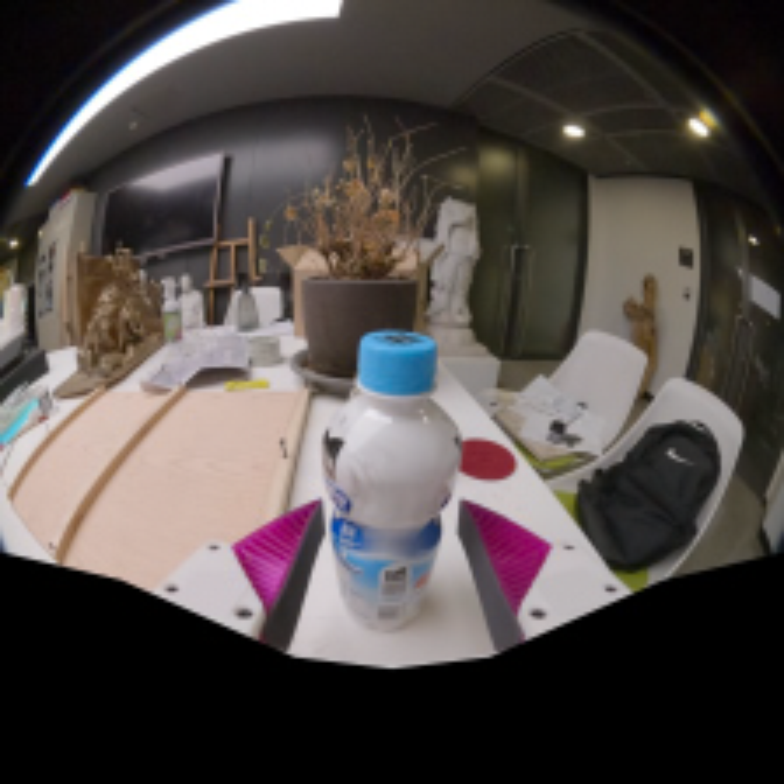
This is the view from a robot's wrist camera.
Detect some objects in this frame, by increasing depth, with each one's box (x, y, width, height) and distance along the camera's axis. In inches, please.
- white bottle with blue cap: [322, 332, 140, 298]; 4.4 in
- red round coaster: [462, 438, 56, 42]; 15.2 in
- cardboard box: [276, 245, 154, 95]; 33.6 in
- white chair: [550, 329, 98, 119]; 40.0 in
- white chair: [224, 287, 60, 42]; 68.7 in
- white statue: [178, 273, 28, 56]; 78.4 in
- wooden easel: [203, 217, 59, 109]; 83.8 in
- brown figurine sculpture: [623, 273, 35, 123]; 86.6 in
- white statue: [424, 196, 62, 161]; 89.5 in

